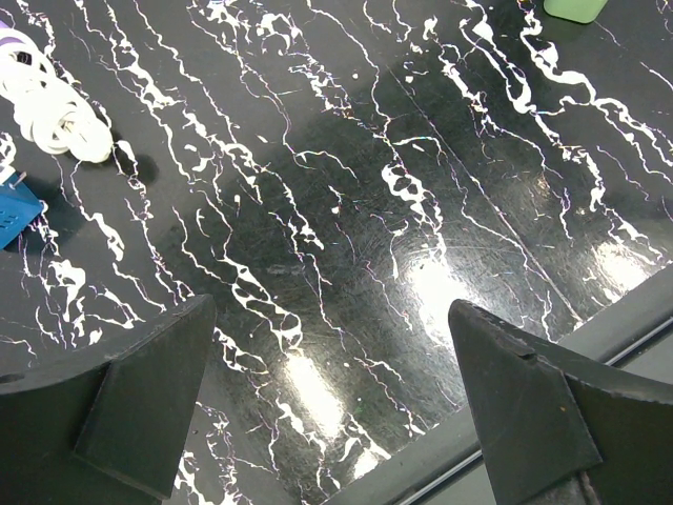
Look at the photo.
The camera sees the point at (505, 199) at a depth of thirty-five centimetres.
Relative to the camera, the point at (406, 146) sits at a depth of thirty-six centimetres.
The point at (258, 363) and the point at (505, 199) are twenty-five centimetres apart.
